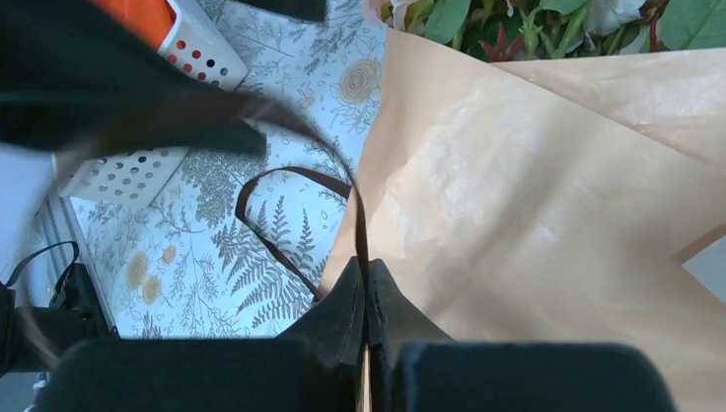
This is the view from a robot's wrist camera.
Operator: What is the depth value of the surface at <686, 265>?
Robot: roughly 13.3 centimetres
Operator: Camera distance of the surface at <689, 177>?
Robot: roughly 13.8 centimetres
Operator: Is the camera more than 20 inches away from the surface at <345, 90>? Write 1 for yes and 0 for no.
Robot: 0
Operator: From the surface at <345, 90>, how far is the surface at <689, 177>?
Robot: roughly 25.3 centimetres
